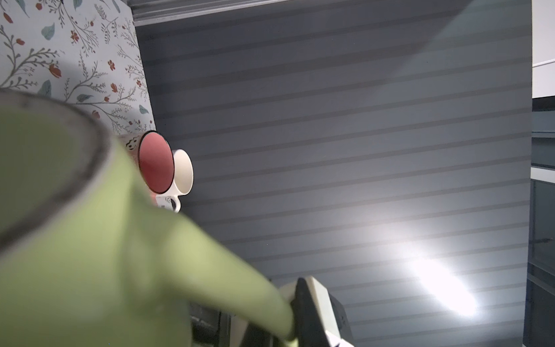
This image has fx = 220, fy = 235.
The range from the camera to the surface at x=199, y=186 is 60.0 cm.
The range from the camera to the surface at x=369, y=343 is 66.5 cm.
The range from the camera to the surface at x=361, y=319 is 65.2 cm.
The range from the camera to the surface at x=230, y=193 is 60.0 cm.
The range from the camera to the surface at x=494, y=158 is 55.4 cm.
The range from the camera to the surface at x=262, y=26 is 52.5 cm.
